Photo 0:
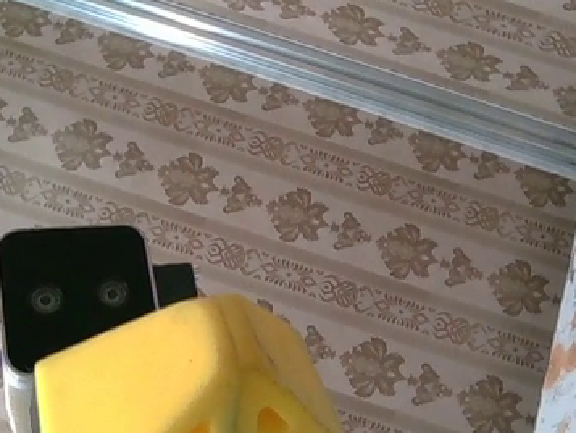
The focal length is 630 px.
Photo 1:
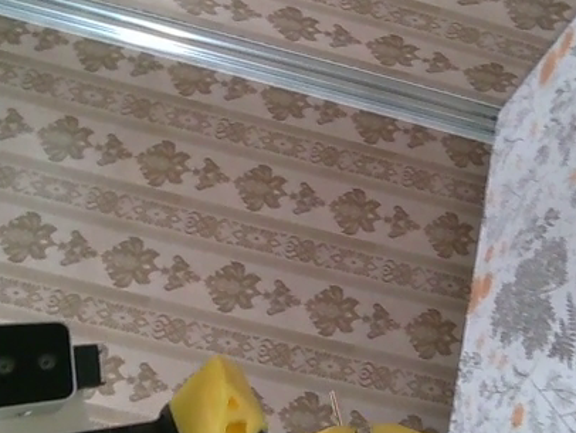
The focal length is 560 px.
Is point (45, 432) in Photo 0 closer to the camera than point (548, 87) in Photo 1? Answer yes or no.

yes

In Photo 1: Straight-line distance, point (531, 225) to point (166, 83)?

about 21.7 in

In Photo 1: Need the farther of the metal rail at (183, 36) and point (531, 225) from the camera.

the metal rail at (183, 36)

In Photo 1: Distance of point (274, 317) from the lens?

about 28.8 in

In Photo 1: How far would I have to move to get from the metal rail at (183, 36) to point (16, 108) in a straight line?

about 9.8 in

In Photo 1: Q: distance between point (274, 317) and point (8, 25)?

about 22.2 in

